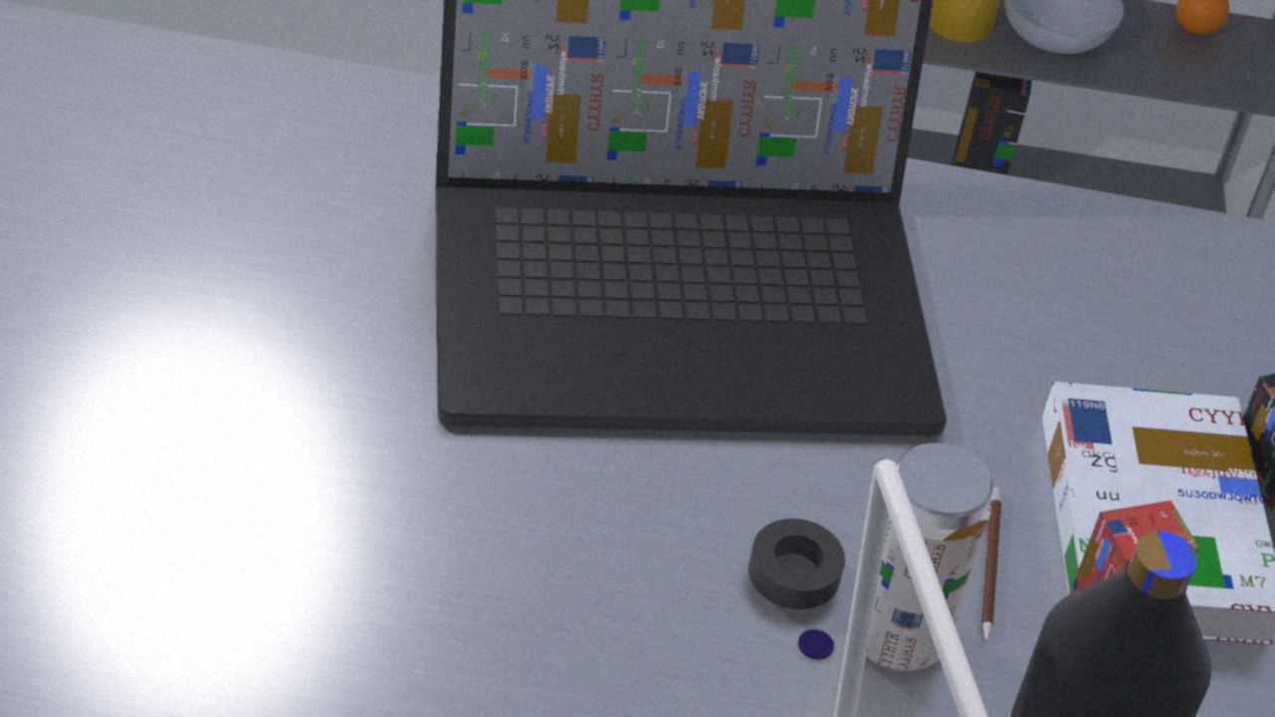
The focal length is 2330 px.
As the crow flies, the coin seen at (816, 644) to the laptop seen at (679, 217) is 39 cm.
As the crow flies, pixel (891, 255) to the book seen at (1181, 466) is 28 cm.
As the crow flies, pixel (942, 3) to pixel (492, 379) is 141 cm.
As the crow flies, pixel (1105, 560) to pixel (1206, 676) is 14 cm.
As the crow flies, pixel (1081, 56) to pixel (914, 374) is 134 cm.
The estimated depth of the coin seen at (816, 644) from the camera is 146 cm.
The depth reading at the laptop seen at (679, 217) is 172 cm.
